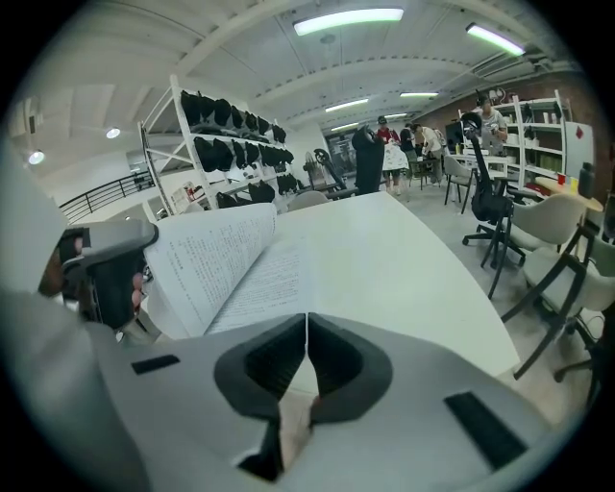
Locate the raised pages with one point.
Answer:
(216, 255)

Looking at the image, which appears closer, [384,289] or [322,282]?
[384,289]

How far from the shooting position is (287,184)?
77.83 inches

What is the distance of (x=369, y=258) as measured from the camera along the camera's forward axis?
210 mm

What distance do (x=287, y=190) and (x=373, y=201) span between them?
1769 mm

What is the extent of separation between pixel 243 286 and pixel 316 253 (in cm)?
14.7

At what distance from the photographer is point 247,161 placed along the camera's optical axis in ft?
3.865

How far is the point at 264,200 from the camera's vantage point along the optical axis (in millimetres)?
1335

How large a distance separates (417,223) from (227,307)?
37.6 centimetres

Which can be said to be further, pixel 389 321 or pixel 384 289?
pixel 384 289

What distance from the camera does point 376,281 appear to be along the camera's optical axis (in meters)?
0.168

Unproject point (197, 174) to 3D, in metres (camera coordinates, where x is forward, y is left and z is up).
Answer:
(0.733, 0.685, 0.433)

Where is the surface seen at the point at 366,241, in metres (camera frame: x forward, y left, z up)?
(0.251, -0.109, 0.003)

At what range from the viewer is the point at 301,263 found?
254 millimetres

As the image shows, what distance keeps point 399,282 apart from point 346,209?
33.1cm

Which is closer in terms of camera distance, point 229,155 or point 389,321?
point 389,321

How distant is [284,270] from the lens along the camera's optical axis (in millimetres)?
251

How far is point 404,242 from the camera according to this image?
213mm
